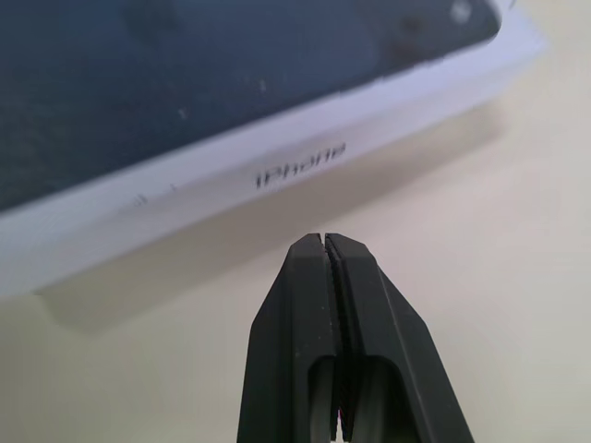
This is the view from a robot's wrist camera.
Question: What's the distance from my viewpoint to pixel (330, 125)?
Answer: 4.2 in.

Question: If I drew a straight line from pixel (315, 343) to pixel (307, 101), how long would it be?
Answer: 2.8 in.

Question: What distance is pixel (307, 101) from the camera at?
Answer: 4.1 in.

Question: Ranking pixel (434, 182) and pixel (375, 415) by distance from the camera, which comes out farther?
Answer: Pixel (434, 182).

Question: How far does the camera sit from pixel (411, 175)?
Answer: 6.1 in.

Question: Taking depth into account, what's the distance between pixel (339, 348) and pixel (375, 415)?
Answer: 0.6 in.

